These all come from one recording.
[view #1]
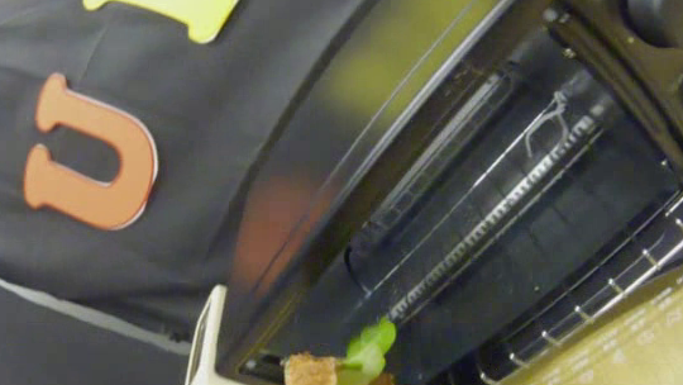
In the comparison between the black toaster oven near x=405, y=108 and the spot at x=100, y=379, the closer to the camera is the black toaster oven near x=405, y=108.
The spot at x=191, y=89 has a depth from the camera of twenty-four inches.
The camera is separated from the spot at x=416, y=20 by eight inches.
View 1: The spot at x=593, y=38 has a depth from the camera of five inches.
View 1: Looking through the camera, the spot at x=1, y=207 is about twenty-six inches away.
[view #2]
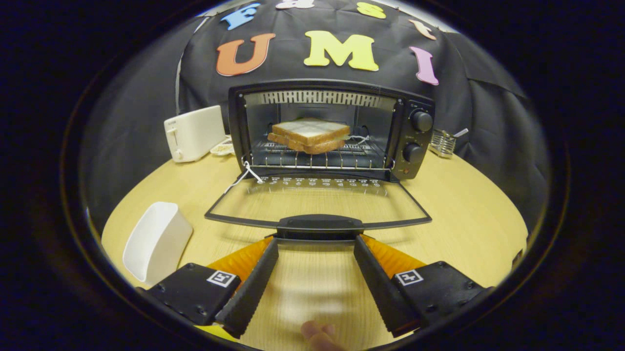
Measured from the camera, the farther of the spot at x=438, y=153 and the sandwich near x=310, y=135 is the spot at x=438, y=153.
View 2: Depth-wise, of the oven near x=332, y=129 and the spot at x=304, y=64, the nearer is the oven near x=332, y=129.
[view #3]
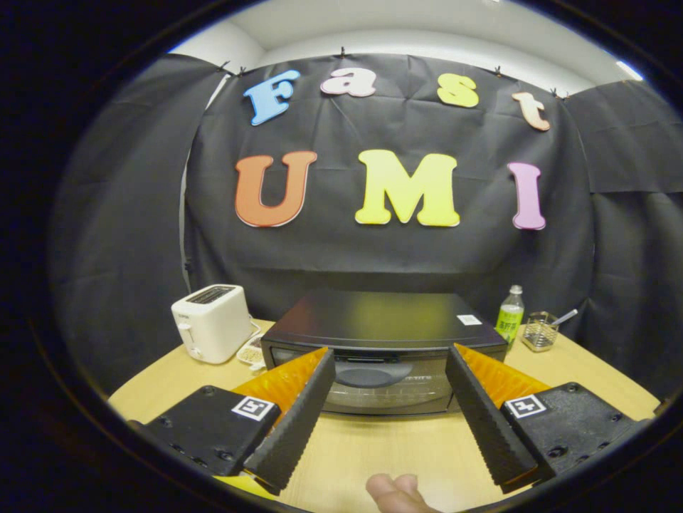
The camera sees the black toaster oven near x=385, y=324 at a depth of twelve inches.
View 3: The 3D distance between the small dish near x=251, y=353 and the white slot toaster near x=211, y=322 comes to five inches.
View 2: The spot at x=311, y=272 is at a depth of five inches.
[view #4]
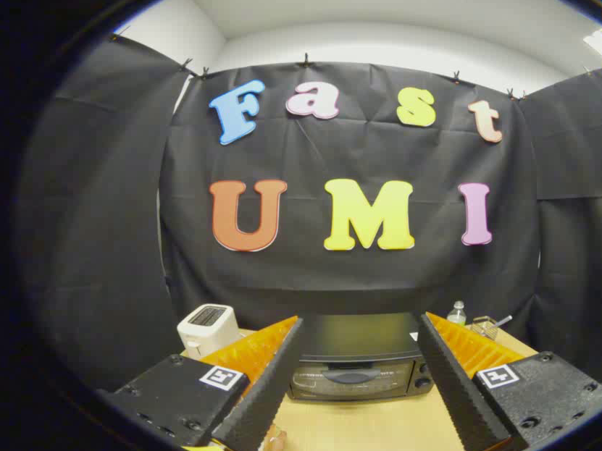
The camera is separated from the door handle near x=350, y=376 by thirteen inches.
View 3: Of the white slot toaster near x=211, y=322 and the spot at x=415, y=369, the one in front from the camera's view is the spot at x=415, y=369.
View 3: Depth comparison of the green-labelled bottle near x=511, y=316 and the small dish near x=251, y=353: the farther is the small dish.
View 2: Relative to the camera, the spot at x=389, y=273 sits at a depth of three inches.
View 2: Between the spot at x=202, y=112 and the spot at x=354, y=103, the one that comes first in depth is the spot at x=354, y=103.
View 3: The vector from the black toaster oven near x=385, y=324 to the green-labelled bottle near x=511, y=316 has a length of thirteen inches.
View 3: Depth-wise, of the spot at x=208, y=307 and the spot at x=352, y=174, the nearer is the spot at x=208, y=307.
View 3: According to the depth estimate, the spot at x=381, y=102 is twenty-eight inches from the camera.
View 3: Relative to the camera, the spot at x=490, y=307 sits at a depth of twenty-six inches.
